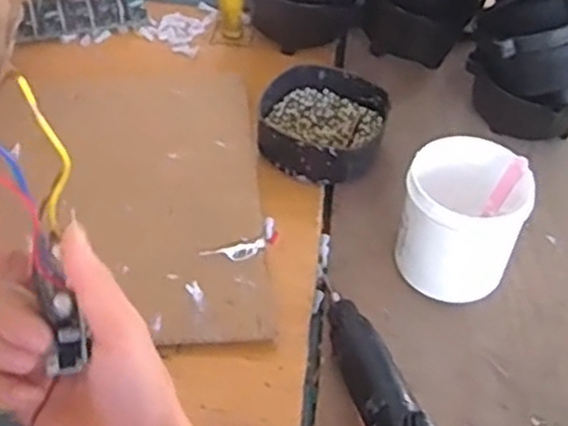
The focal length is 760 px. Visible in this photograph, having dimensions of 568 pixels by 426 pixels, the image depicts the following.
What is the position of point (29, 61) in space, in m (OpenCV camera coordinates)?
(-0.278, -0.165, 0.819)

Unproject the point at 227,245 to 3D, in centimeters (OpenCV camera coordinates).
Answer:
(-4.9, 2.8, 65.2)

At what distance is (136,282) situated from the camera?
617mm

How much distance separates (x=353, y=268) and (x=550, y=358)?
177 millimetres

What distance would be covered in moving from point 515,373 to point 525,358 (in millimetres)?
17

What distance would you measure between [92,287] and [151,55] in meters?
0.529

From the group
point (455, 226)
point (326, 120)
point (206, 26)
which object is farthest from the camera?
point (206, 26)

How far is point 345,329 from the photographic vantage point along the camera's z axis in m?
0.581

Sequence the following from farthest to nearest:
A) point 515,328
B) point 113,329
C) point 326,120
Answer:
1. point 326,120
2. point 515,328
3. point 113,329

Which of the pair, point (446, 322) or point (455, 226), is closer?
point (455, 226)

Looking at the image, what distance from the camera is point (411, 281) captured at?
2.091 ft

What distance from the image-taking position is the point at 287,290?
0.640 metres

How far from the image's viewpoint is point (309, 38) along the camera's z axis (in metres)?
0.899

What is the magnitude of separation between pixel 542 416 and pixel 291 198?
0.930ft

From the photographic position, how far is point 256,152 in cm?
73.9

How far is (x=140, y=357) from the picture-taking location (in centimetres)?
39.3

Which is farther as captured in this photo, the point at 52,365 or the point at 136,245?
the point at 136,245

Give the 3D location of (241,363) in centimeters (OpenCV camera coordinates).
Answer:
(-3.3, 11.7, 58.8)

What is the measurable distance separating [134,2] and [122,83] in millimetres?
144

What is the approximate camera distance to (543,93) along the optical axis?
726mm

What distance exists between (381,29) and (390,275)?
0.320m

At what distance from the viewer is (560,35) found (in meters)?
0.684

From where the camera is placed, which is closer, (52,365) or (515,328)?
(52,365)
